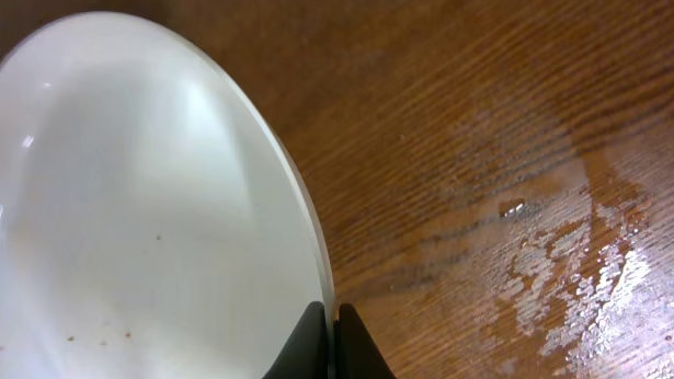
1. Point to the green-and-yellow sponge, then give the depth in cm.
I can't tell, because I don't see any green-and-yellow sponge.
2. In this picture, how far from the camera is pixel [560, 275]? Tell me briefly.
Depth: 14.7 centimeters.
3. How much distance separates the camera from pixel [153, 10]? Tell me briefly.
I'd say 16.0 centimeters.
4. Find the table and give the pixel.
[476, 126]
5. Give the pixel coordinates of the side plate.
[135, 214]
